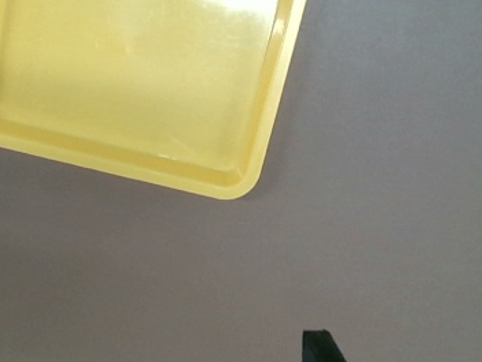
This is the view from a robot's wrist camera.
In the left-right direction, the tray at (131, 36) is displaced from the claw by 4 centimeters left.
In this image, the depth of the tray is roughly 56 centimeters.
